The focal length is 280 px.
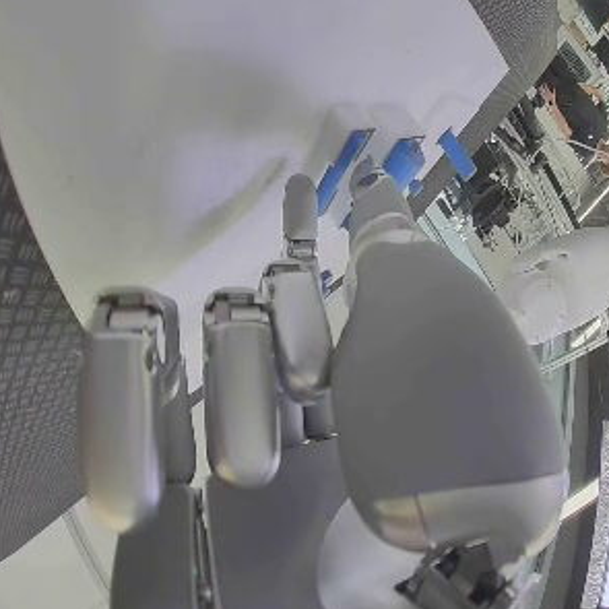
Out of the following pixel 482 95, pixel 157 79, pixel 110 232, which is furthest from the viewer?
pixel 482 95

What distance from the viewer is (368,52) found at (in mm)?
87

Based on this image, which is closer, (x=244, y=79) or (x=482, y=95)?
(x=244, y=79)

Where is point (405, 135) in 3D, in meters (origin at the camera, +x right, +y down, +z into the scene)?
(0.052, -0.071, 0.126)

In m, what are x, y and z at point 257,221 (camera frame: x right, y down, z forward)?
(-0.024, -0.032, 0.135)

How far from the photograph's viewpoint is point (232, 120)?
0.08 m

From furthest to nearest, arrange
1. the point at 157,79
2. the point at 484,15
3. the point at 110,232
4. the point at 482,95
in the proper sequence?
the point at 482,95, the point at 484,15, the point at 110,232, the point at 157,79

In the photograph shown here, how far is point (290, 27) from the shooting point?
0.06 meters

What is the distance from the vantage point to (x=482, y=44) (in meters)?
0.13

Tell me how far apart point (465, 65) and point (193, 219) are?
18.8 centimetres

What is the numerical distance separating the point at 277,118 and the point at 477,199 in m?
1.99

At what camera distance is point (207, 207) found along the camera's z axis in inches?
4.02

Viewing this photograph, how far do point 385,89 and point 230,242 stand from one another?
0.10m

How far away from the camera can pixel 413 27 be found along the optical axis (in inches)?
3.41

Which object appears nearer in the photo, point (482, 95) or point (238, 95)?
point (238, 95)

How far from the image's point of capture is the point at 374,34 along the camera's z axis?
80mm

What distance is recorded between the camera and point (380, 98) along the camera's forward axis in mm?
116

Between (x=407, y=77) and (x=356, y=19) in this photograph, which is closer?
(x=356, y=19)

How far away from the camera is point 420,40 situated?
95 millimetres

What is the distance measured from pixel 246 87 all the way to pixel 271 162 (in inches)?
1.43

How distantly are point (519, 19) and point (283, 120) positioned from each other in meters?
0.22

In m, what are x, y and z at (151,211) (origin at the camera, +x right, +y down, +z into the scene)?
(-0.051, -0.023, 0.083)

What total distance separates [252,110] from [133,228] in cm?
5.0
